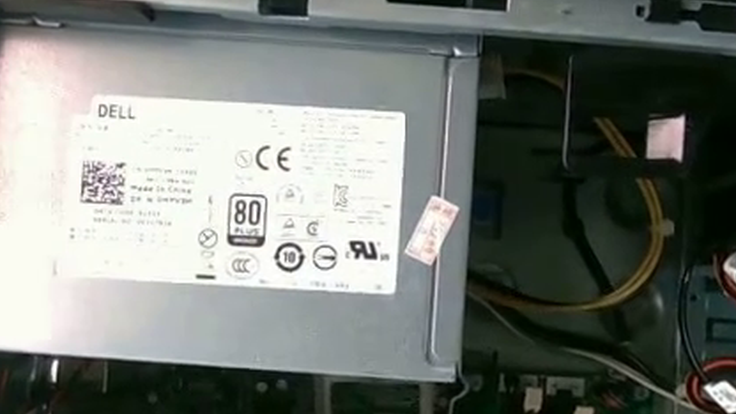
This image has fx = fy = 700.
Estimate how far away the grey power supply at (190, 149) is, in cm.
16.2
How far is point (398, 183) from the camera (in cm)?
16.3
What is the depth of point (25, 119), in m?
0.16
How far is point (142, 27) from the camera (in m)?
0.16
